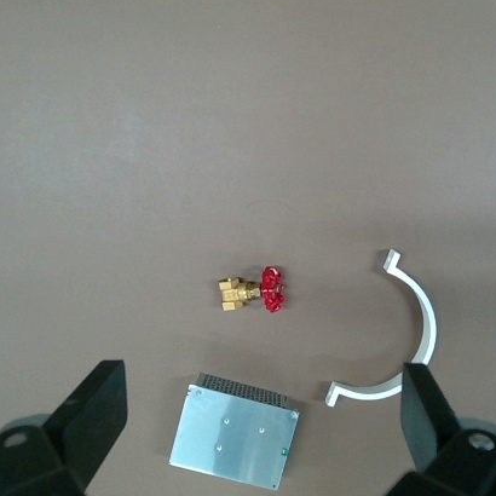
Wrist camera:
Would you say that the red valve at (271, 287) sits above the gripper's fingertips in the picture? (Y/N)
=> Y.
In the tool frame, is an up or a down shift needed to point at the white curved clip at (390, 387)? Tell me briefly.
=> It's down.
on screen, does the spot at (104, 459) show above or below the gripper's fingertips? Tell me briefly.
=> In the picture, the spot at (104, 459) is below the gripper's fingertips.
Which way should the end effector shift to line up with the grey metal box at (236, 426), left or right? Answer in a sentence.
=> Relative to my fingers, the grey metal box at (236, 426) is on my left.
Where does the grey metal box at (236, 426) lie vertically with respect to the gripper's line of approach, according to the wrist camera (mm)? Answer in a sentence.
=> The up/down move of the end effector in its own frame that lines it up with the grey metal box at (236, 426) is 215 millimeters down.
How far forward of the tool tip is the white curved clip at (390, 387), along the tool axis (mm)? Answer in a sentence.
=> The approach-axis offset between the TCP and the white curved clip at (390, 387) is 375 millimeters.
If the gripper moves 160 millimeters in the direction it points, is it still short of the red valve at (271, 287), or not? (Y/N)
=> Y
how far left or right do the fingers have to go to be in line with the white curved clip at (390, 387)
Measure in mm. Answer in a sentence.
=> Measured sideways from the fingers, the position of the white curved clip at (390, 387) is 125 millimeters right.
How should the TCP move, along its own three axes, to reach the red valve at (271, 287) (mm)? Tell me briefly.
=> Shift 14 millimeters left, 54 millimeters down and 353 millimeters forward.
